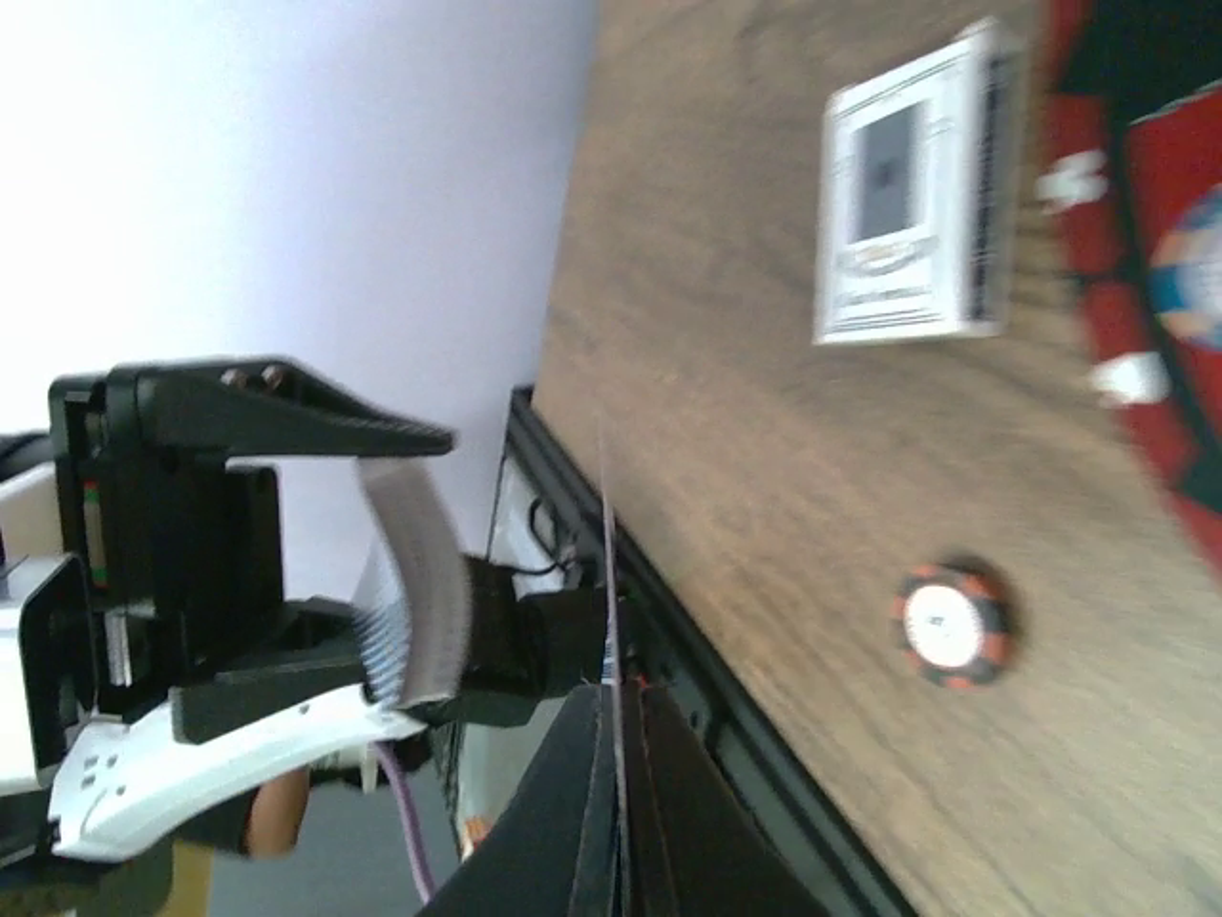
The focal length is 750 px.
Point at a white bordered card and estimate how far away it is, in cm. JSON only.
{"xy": [919, 138], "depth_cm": 23.8}
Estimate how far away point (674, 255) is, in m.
0.421
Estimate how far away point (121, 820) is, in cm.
38.2
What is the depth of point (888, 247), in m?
0.250
